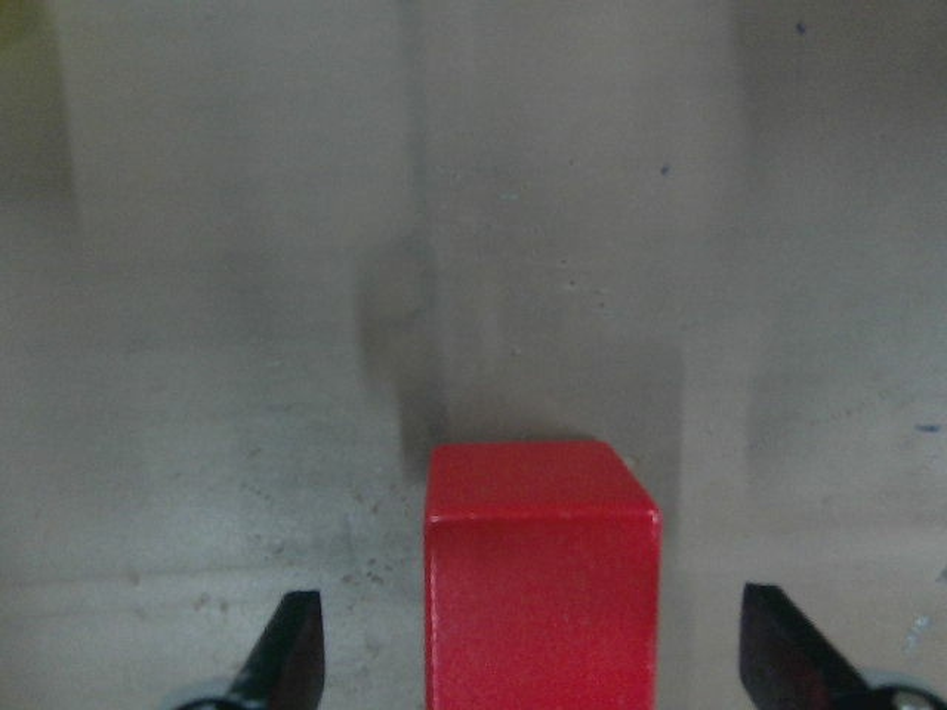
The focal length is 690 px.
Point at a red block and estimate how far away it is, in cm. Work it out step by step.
Position in the image: (543, 531)
Edge pixels: (426, 576), (657, 576)
Apparent span = 657 − 426 = 231 px
Physical span ≈ 4.7 cm
Distance from the camera = focal length × physical span ÷ apparent span = 690 × 4.7 ÷ 231 = 14.0 cm
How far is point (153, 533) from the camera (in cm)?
18.3
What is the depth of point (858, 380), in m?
0.181
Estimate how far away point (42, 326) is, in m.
0.174
